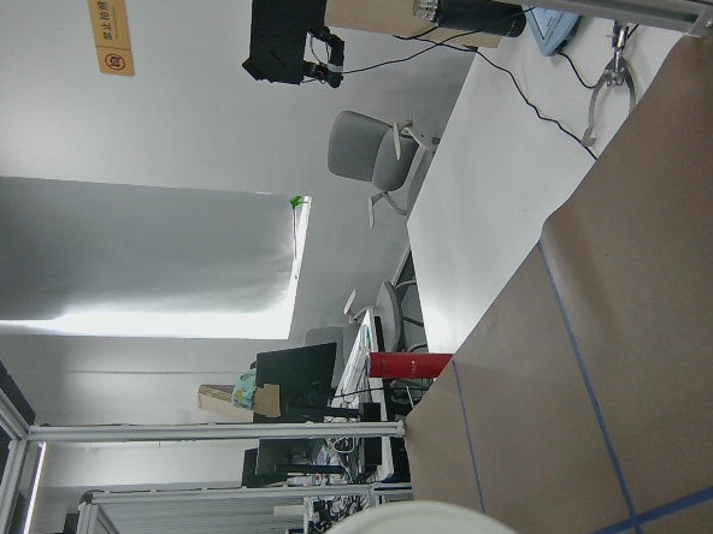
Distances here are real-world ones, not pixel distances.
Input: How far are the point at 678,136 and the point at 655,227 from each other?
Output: 10cm
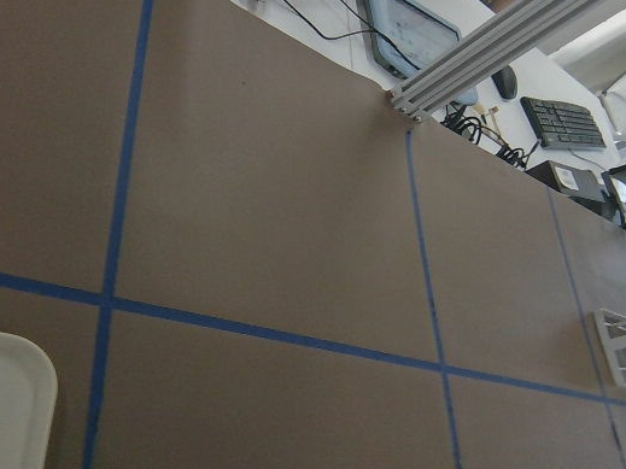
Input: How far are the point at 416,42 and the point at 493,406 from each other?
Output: 73cm
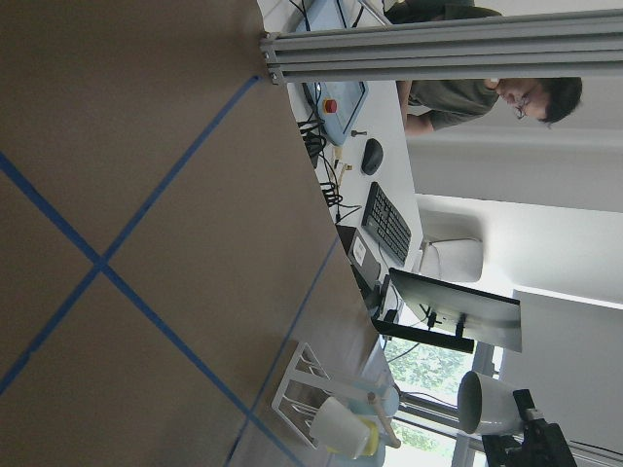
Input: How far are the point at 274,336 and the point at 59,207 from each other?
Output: 45cm
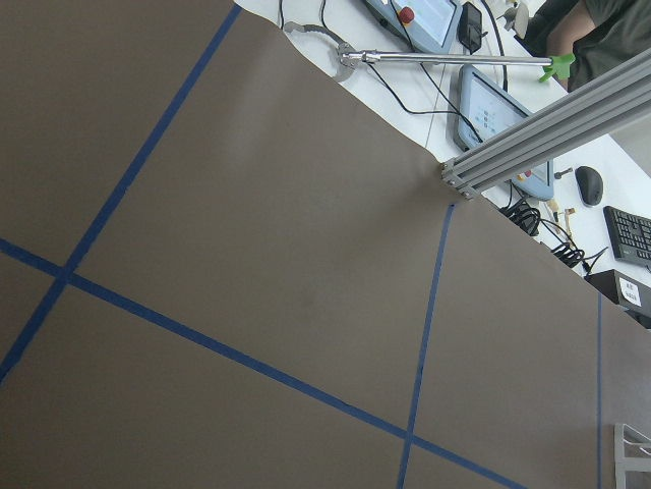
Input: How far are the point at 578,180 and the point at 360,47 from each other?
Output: 70cm
